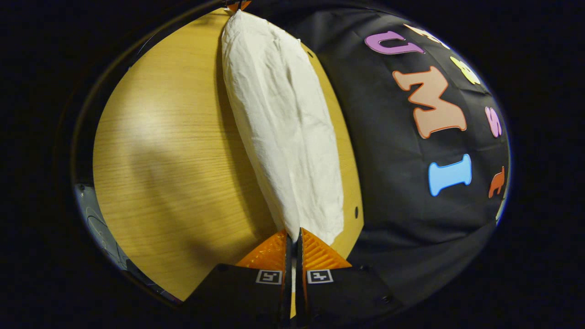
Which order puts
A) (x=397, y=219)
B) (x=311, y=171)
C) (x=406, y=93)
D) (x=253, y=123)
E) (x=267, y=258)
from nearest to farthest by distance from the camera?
(x=267, y=258), (x=253, y=123), (x=311, y=171), (x=406, y=93), (x=397, y=219)

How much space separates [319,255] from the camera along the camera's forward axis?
0.298 ft

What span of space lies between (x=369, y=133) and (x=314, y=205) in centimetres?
57.8

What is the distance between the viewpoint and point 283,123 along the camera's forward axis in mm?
219

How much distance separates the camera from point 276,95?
21.9 centimetres

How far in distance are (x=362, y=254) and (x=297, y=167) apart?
829 millimetres

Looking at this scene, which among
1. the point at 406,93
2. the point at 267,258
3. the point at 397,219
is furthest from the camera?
the point at 397,219

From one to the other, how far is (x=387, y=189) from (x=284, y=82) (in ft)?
2.261

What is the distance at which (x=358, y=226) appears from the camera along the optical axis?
1.974 ft

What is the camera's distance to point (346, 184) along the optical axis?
0.497 meters

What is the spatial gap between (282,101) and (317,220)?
0.238 meters

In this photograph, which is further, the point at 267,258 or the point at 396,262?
the point at 396,262

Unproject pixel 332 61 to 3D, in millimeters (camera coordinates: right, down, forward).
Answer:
(229, -698, 618)

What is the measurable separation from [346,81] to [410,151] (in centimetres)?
51.9

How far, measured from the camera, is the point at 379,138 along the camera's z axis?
0.605 meters

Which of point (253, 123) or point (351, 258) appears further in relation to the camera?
point (351, 258)

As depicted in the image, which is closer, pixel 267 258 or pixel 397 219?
pixel 267 258

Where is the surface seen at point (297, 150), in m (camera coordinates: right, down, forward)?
(0.006, -0.032, 0.232)

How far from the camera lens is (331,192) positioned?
1.103 feet

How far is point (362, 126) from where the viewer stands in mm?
649

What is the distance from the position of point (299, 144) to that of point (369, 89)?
0.633 m

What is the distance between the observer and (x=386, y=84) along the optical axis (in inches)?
19.24

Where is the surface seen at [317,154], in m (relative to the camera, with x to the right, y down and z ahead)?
(0.051, -0.034, 0.308)
